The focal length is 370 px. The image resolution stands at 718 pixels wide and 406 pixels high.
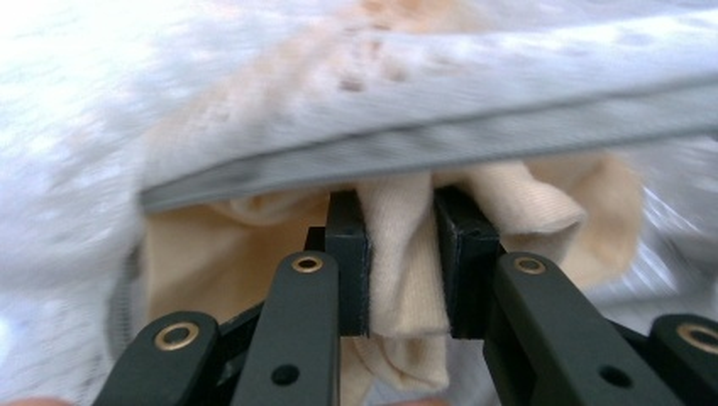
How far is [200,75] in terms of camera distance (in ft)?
0.651

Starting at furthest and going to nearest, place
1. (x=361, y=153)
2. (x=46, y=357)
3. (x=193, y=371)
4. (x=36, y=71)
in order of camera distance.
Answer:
(x=36, y=71)
(x=46, y=357)
(x=361, y=153)
(x=193, y=371)

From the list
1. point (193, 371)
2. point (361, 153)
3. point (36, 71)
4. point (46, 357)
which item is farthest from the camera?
point (36, 71)

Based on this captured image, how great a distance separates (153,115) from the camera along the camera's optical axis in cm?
17.6

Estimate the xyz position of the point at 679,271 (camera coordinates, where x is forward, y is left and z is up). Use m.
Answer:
(0.187, -0.165, -0.035)

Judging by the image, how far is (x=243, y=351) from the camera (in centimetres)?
6.9

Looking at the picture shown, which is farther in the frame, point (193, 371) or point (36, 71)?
point (36, 71)

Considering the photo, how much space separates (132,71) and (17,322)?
13.0 cm

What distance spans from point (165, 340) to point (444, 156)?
63 mm

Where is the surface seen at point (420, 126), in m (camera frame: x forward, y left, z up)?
(0.079, -0.013, 0.017)

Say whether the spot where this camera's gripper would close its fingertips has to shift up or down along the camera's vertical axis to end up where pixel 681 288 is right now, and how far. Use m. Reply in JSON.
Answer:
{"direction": "down", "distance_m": 0.035}

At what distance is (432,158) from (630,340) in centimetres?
4.9

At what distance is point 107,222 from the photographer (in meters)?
0.124

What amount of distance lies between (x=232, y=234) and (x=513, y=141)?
90 millimetres

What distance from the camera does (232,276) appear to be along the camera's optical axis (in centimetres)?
12.1

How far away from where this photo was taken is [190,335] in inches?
2.45

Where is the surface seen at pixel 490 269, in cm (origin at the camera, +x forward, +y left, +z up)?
(8.1, -2.9, -1.5)

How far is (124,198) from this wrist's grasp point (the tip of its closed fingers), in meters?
0.101

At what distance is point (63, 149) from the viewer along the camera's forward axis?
0.502 ft

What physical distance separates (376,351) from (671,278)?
7.08 inches

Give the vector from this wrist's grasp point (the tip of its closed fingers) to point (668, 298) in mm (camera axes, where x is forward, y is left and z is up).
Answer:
(63, -140, -39)

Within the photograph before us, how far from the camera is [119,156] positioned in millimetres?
158

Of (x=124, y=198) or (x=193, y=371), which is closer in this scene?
(x=193, y=371)

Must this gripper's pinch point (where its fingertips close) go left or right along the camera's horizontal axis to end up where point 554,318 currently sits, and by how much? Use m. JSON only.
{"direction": "right", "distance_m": 0.023}

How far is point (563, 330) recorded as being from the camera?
2.28 inches

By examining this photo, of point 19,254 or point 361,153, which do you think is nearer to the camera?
point 361,153

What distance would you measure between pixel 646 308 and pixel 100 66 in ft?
0.965
